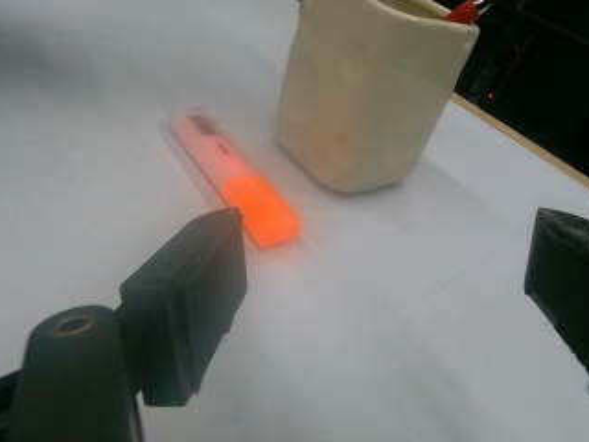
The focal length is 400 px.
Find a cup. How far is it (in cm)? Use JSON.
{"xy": [370, 91], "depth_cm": 20.1}
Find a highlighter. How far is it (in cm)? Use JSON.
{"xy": [242, 185], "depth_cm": 20.1}
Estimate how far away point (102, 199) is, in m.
0.185
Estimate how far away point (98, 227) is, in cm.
17.2
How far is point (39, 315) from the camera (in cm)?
13.6
